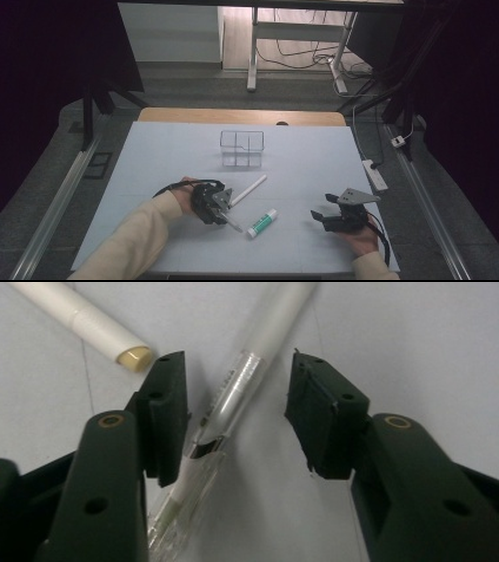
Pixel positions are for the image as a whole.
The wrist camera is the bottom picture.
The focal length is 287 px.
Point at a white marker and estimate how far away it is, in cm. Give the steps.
Pixel: (58, 305)
Edge pixels: (49, 313), (68, 288)
Span in pixels = √((68 − 49)² + (313 − 288)²) = 31 px
Physical span ≈ 1.2 cm
Depth = focal length × physical span ÷ span in pixels = 287 × 1.2 ÷ 31 = 11.1 cm
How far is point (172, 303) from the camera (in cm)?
11.0
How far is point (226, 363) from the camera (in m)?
0.109
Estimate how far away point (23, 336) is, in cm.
11.4
